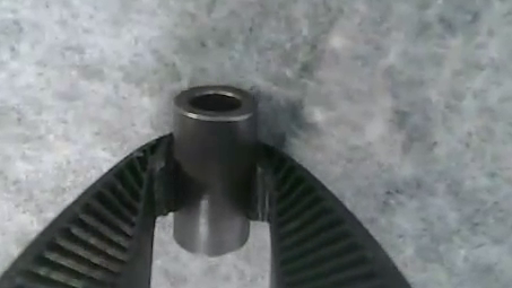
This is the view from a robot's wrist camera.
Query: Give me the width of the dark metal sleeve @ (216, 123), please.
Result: 1.6 cm
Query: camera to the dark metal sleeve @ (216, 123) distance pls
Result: 10.5 cm
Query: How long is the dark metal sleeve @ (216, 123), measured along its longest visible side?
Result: 3.8 cm
